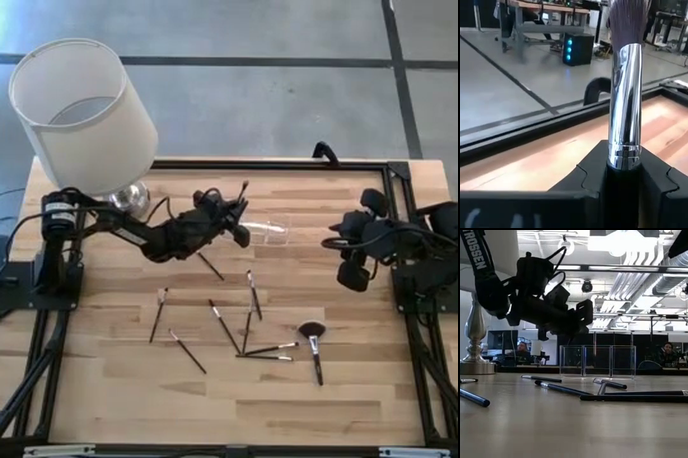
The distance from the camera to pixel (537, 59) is 333 centimeters.
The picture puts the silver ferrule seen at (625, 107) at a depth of 7 centimeters.
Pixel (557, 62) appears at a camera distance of 332 centimeters.
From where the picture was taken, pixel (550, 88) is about 243 centimeters away.
